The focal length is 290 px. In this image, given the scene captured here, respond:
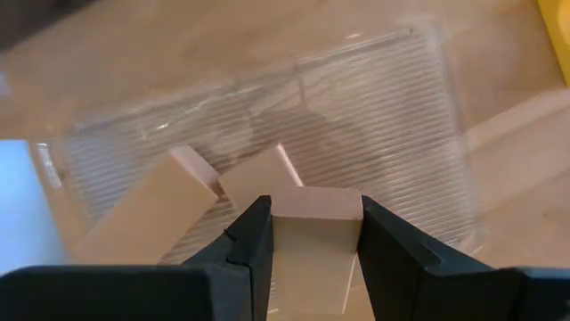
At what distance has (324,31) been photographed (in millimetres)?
147

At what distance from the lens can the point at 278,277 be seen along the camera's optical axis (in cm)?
10.3

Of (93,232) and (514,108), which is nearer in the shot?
(93,232)

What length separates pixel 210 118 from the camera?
0.14 m

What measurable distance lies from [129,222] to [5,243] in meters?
0.07

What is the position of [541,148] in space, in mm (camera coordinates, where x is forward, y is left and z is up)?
(159, -141, 8)

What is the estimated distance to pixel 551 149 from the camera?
15.9cm

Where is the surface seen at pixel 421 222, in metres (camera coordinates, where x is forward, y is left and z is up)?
(0.157, -0.073, -0.032)

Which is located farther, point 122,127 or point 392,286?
point 122,127

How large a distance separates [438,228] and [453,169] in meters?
0.03

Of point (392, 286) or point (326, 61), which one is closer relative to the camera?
point (392, 286)

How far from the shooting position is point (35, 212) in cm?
13.8

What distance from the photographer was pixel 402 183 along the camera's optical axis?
154 mm

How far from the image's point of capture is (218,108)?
0.474ft

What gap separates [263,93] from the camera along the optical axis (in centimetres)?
14.6

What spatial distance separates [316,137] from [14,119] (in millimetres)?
146

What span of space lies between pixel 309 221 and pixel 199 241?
80 millimetres

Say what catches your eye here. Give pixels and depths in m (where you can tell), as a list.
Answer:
- clear tray [419,134]
- tan block [313,241]: 0.095 m
